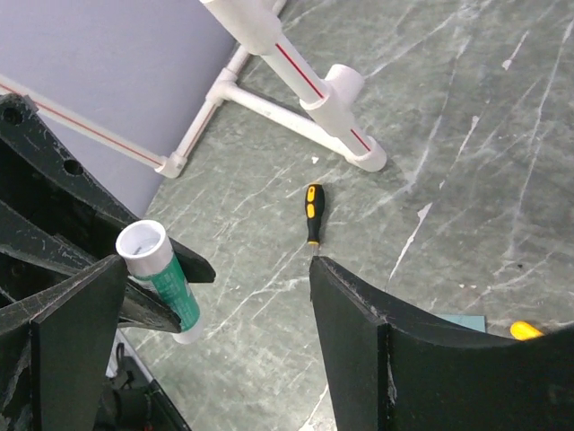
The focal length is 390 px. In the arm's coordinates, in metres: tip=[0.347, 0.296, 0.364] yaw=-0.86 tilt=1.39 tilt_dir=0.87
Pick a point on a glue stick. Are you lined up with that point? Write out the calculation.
Glue stick: pixel (143, 244)
Spot straight below the gripper: (454, 350)
Offset right in the picture: about -0.020 m
Offset up in the picture: about 0.006 m
Picture right, in the arm's axes = (cos(yaw), sin(yaw)) = (cos(-0.86), sin(-0.86)) = (0.652, -0.758)
Picture up, in the arm's axes = (-sin(yaw), cos(yaw)) = (0.758, 0.652)
Move = offset right * picture right + offset up * picture up = -0.020 * (0.652, -0.758) + 0.006 * (0.758, 0.652) = (-0.008, 0.019) m
Target = tip + move = (0.347, 0.296) + (-0.008, 0.019) = (0.339, 0.315) m
Length of the move = sqrt((-0.008)^2 + 0.019^2) = 0.021 m
Lined up (within 0.02 m)? 0.021 >= 0.02, so no
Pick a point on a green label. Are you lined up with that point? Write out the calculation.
Green label: pixel (167, 282)
Spot straight below the gripper: (454, 350)
Offset right in the picture: about -0.021 m
Offset up in the picture: about -0.006 m (as if seen from straight overhead; perspective puts the point's pixel above the landing spot)
Picture right, in the arm's axes = (cos(yaw), sin(yaw)) = (cos(-0.86), sin(-0.86)) = (0.652, -0.758)
Picture up, in the arm's axes = (-sin(yaw), cos(yaw)) = (0.758, 0.652)
Move = offset right * picture right + offset up * picture up = -0.021 * (0.652, -0.758) + (-0.006) * (0.758, 0.652) = (-0.018, 0.012) m
Target = tip + move = (0.347, 0.296) + (-0.018, 0.012) = (0.329, 0.308) m
Length of the move = sqrt((-0.018)^2 + 0.012^2) = 0.022 m
Lined up (within 0.02 m)? 0.022 >= 0.02, so no
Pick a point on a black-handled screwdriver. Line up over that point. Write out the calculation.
Black-handled screwdriver: pixel (315, 192)
Spot straight below the gripper: (454, 350)
Offset right in the picture: about -0.119 m
Offset up in the picture: about 0.209 m
Picture right, in the arm's axes = (cos(yaw), sin(yaw)) = (cos(-0.86), sin(-0.86)) = (0.652, -0.758)
Picture up, in the arm's axes = (-sin(yaw), cos(yaw)) = (0.758, 0.652)
Move = offset right * picture right + offset up * picture up = -0.119 * (0.652, -0.758) + 0.209 * (0.758, 0.652) = (0.081, 0.226) m
Target = tip + move = (0.347, 0.296) + (0.081, 0.226) = (0.428, 0.522) m
Length of the move = sqrt(0.081^2 + 0.226^2) = 0.240 m
Lined up already (within 0.02 m)? 0.240 >= 0.02, so no
